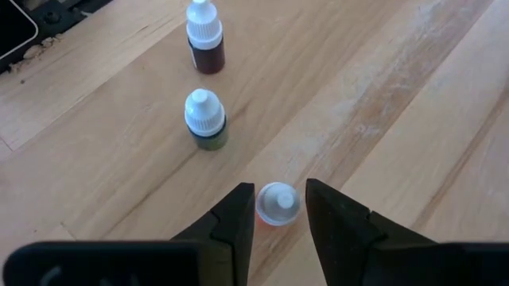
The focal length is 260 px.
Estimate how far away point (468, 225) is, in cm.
14.1
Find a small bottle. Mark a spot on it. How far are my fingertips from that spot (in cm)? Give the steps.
Where the fingertips would meet: pixel (281, 189), depth ≈ 10.9 cm
Small bottle: pixel (203, 23), depth ≈ 12.0 cm
Forward = object depth − fingertip depth = 12.0 − 10.9 = 1.1 cm
Right of the fingertips ≈ -3.5 cm
Down from the fingertips ≈ -7.5 cm
Total distance = √(forward² + right² + down²) = √(1.1² + (-3.5)² + (-7.5)²) = 8.3 cm
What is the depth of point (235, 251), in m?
0.062
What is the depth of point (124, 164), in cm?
13.6
